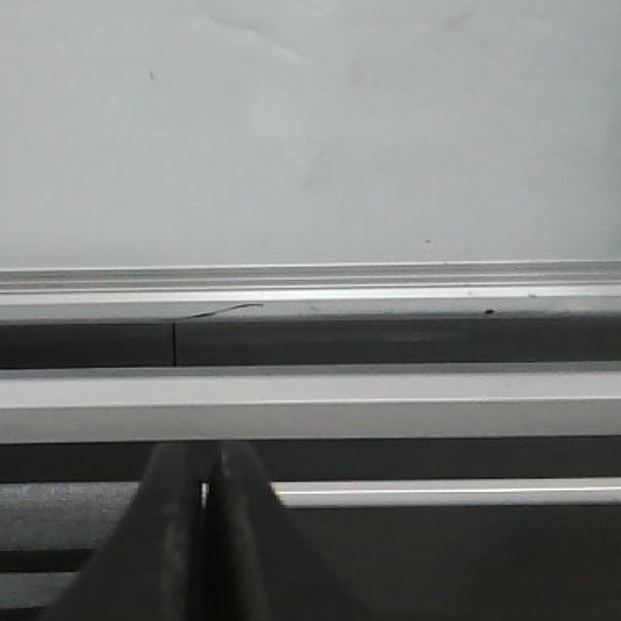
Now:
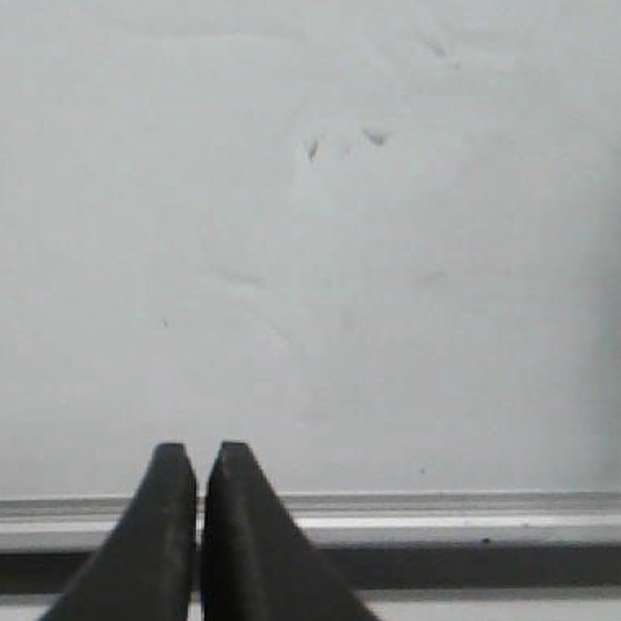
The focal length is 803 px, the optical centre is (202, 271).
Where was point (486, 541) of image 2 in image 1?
[488, 312]
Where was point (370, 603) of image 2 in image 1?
[365, 375]
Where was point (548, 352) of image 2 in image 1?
[577, 108]
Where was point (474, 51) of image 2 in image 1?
out of view
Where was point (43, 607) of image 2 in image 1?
[37, 378]
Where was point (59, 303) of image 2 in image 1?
[32, 53]
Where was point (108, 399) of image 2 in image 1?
[93, 165]
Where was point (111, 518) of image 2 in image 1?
[102, 291]
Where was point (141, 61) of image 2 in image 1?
out of view
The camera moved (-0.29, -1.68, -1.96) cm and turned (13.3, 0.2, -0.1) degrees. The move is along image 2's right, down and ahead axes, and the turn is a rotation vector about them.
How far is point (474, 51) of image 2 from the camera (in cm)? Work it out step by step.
Match in image 1: out of view, so can't triangulate
Depth ~ 21.7 cm
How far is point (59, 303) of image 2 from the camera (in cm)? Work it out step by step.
Match in image 1: (32, 53)
Lens distortion: small
Corrected for the turn = (32, 53) rotated by (-13.3, -0.2, 0.1) degrees = (35, 244)
Disparity in y = 244 - 303 = -59 px
Pixels from centre = 244 - 271 = -27 px
Depth = (focal length * move down - pixels from centre * move ahead) / disparity = (803 * (-1.68) - (-27) * (-1.96)) / (-59) = (-1349.04 - 52.92) / (-59) = -1401.96 / (-59) = 23.8 cm
